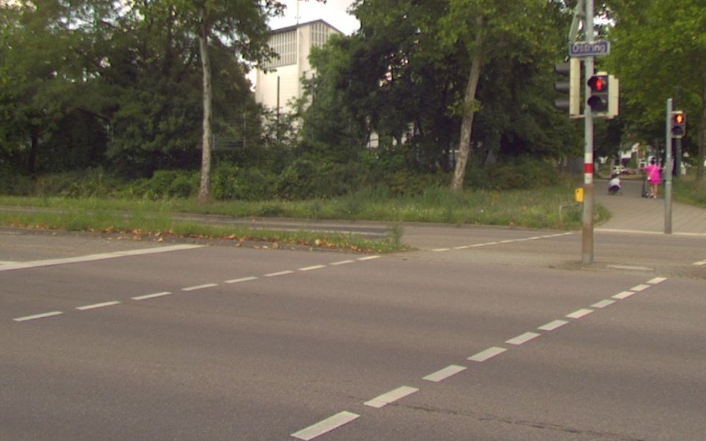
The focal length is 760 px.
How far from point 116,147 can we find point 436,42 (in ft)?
46.0

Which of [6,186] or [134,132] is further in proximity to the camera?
[6,186]

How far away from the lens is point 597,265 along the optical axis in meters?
11.6

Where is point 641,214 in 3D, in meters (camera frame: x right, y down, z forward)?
(9.29, -0.23, 25.19)

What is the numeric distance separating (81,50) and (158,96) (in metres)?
4.02

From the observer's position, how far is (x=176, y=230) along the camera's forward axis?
45.8 ft

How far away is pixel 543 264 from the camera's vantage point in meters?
11.5

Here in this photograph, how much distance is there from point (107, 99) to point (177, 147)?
3955mm

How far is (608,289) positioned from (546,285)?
711 millimetres

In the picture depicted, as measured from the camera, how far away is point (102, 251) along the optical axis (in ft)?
41.4

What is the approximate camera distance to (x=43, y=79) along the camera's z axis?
1305 inches

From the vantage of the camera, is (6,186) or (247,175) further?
(6,186)

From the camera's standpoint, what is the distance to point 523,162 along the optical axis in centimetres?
3703

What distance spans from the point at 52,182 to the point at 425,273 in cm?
2419

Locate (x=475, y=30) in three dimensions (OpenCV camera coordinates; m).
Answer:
(3.52, -5.33, 21.73)

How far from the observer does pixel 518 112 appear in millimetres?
36402

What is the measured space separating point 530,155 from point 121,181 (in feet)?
68.0

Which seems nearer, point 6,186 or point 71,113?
point 71,113

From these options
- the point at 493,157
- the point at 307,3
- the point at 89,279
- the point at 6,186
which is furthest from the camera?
the point at 493,157

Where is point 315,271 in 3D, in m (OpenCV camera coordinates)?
(-0.52, 0.67, 10.51)

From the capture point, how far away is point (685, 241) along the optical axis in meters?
17.5

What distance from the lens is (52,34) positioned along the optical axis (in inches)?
1242

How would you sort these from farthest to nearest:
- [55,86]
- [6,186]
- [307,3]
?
[6,186] > [55,86] > [307,3]
